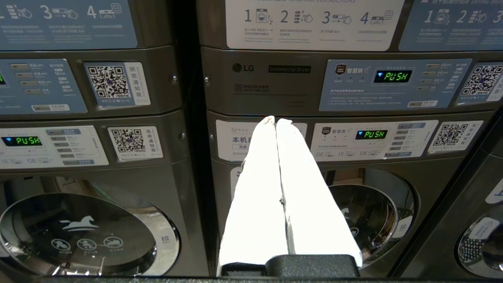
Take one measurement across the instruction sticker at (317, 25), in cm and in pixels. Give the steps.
True size ≈ 28.3 cm
Edges: (226, 25), (396, 25)
Apparent size = 396 - 226 = 170 px
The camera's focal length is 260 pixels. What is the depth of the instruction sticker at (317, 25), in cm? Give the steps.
Depth = focal length × true size / apparent size = 260 × 28.3 / 170 = 43.3 cm
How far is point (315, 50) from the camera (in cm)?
44.8
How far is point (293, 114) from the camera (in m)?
0.525
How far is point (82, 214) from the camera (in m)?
0.698
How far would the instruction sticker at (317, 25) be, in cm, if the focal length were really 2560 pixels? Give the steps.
Depth = focal length × true size / apparent size = 2560 × 28.3 / 170 = 426.2 cm
